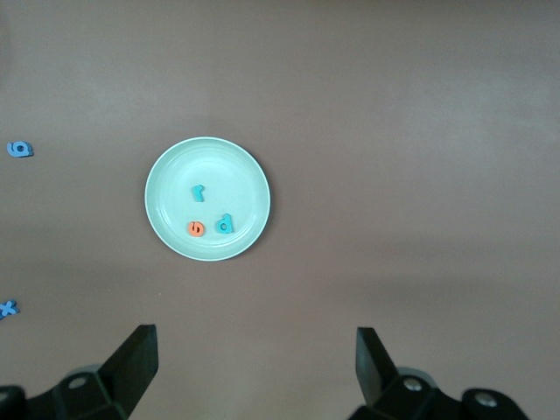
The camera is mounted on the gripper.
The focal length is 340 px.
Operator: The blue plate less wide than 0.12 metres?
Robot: Nope.
